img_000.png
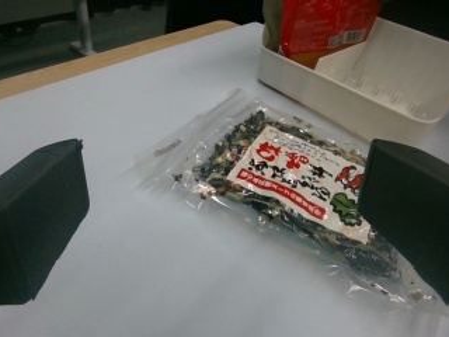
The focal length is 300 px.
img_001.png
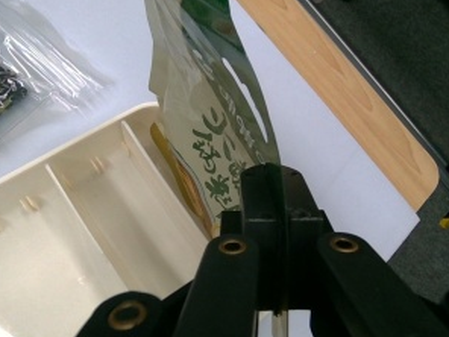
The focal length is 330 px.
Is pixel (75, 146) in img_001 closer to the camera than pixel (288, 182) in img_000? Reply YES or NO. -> YES
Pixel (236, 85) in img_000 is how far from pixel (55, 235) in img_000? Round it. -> 37 centimeters
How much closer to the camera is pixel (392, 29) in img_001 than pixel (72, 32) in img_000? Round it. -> 67 centimeters
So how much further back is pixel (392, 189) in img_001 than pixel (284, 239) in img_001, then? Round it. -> 23 centimeters
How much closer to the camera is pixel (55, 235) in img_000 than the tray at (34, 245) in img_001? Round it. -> 16 centimeters
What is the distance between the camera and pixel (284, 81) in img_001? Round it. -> 31 centimeters
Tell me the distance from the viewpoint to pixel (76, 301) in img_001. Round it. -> 23 centimeters
